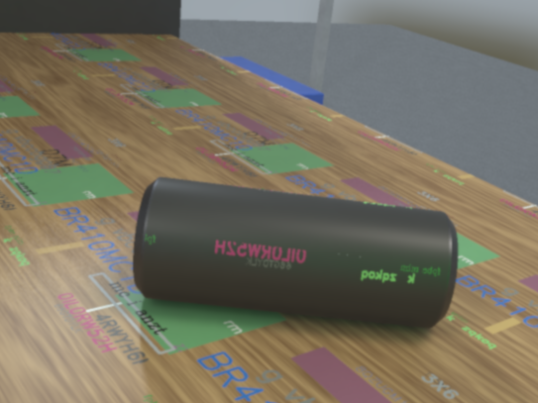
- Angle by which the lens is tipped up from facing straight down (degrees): 67
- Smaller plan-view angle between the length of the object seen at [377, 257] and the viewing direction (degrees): 90
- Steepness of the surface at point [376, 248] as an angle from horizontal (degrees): 50
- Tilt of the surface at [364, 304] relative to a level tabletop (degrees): 73
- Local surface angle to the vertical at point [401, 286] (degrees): 7
